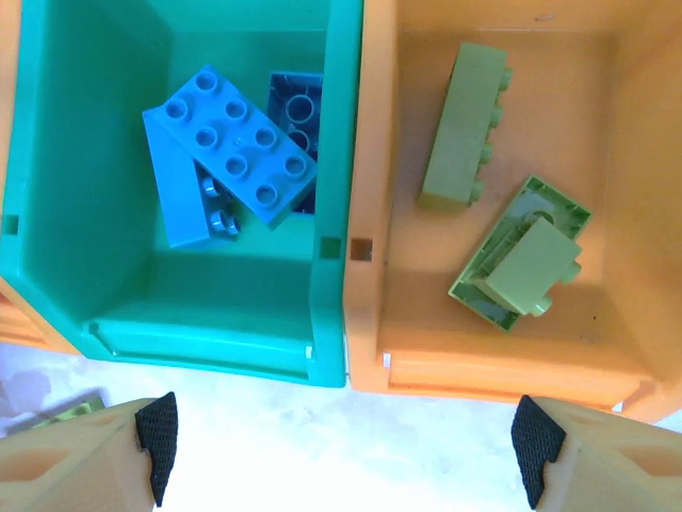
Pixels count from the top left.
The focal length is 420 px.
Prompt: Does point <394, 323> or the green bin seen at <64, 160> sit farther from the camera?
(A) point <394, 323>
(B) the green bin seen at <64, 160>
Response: (A)

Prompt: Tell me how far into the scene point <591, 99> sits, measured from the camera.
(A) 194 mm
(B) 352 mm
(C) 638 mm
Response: (A)

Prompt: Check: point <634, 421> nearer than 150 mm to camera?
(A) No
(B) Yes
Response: (B)

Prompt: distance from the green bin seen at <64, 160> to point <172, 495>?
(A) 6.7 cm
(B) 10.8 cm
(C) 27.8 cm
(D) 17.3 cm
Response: (D)

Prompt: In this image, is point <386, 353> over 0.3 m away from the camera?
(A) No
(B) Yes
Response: (A)

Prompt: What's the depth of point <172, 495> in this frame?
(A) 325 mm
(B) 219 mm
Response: (B)

